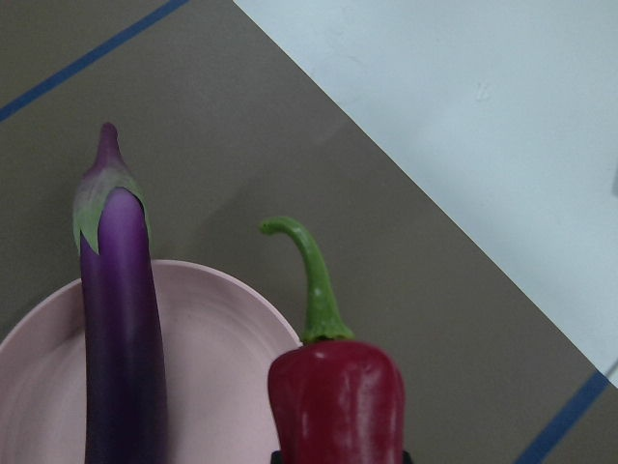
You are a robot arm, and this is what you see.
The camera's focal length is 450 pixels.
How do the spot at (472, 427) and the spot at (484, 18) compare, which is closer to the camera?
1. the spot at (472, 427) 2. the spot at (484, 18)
1.
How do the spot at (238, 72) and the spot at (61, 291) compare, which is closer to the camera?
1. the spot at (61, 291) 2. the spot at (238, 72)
1.
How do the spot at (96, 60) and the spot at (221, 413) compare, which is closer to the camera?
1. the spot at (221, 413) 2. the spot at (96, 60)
1.
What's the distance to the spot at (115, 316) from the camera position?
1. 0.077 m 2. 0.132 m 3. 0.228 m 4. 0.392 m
3.
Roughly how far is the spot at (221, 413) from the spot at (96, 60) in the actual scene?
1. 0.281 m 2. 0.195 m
1.
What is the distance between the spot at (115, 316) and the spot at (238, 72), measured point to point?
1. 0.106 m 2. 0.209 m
2.
